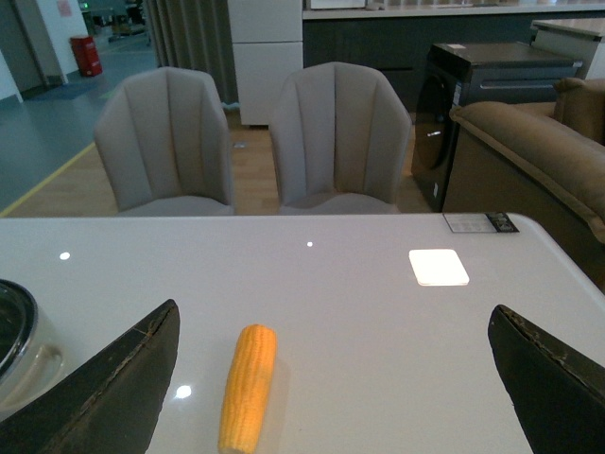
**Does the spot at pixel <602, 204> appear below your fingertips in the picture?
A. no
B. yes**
A

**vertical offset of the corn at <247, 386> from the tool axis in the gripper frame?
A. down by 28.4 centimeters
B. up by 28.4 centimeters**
A

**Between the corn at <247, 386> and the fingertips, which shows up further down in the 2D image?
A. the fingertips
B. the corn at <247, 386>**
B

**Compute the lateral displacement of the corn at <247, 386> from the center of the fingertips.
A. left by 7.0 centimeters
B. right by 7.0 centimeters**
A

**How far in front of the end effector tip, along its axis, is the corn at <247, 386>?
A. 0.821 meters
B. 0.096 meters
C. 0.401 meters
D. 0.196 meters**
D

